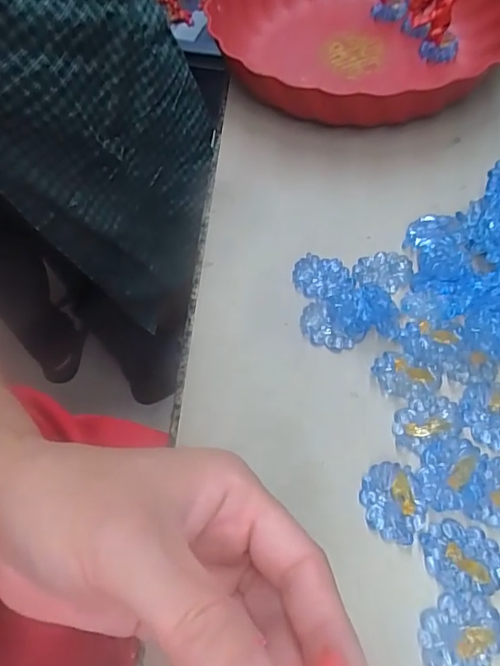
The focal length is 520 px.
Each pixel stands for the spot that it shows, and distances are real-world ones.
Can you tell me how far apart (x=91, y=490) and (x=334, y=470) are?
0.156 m

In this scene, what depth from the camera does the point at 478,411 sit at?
285mm

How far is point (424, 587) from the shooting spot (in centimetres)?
24.7

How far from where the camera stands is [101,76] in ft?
1.636

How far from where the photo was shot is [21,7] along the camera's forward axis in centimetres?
40.5

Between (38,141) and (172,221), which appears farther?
(172,221)

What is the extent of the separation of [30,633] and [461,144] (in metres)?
0.409

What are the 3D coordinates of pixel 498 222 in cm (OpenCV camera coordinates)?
(15.3, -6.8, 32.1)

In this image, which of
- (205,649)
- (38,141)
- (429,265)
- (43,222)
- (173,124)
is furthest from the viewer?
(173,124)

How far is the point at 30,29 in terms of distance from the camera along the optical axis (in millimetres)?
421

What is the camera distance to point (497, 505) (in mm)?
258

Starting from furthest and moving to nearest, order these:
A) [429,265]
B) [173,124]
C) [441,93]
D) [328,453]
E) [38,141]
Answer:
1. [173,124]
2. [38,141]
3. [441,93]
4. [429,265]
5. [328,453]

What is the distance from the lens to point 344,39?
0.461 meters

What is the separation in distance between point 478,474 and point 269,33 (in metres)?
0.412

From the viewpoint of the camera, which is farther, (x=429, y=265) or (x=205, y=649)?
(x=429, y=265)

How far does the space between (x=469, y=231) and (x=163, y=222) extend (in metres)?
0.463

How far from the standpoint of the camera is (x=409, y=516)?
25.9 cm

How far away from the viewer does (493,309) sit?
308 mm

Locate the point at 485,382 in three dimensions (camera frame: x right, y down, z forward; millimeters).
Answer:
(130, 27, 290)

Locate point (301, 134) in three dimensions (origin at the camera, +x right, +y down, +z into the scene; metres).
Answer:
(0.040, -0.156, 0.407)

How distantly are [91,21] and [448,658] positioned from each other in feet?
1.756

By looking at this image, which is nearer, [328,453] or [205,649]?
[205,649]

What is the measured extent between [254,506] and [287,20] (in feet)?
1.501
